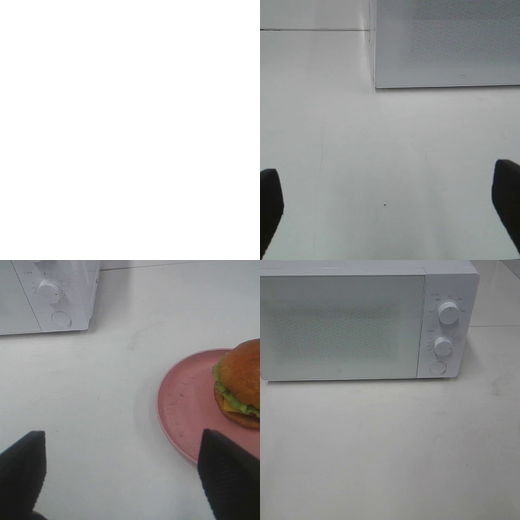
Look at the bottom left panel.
- depth of the burger located at (257,382): 0.309 m
- finger-to-pink plate located at (186,401) gap: 0.303 m
- the burger located at (257,382) horizontal side vs hand: right
